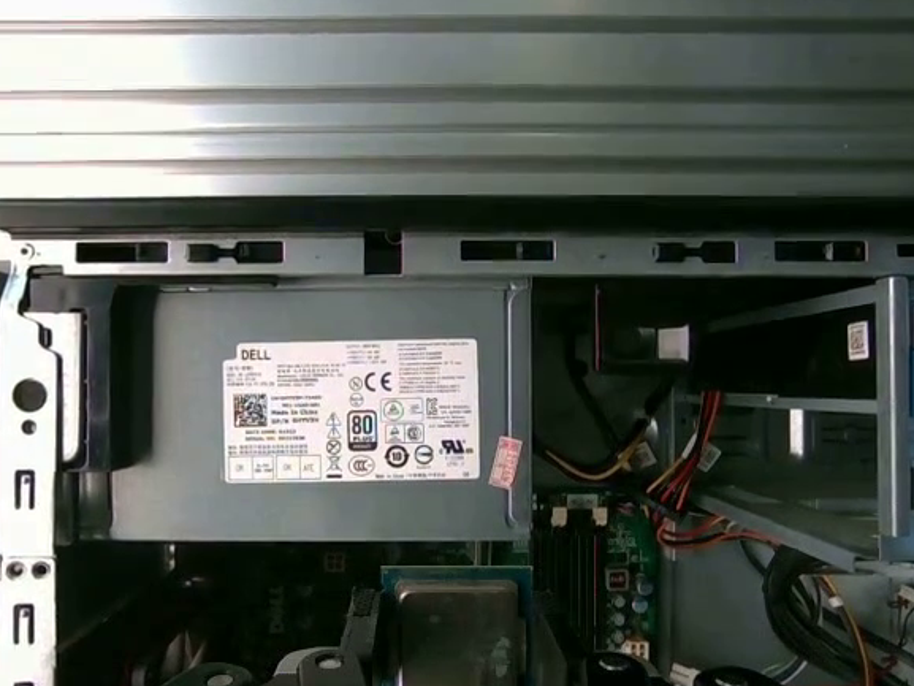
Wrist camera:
Tell me if the grey power supply is wider than 20 centimetres. Write 1 for yes and 0 for no.
0
The grey power supply: how long (cm)? Roughly is fine. Digits only.
11
Depth to the grey power supply, please. (Unit: cm) Roughly is fine. Digits only.
19
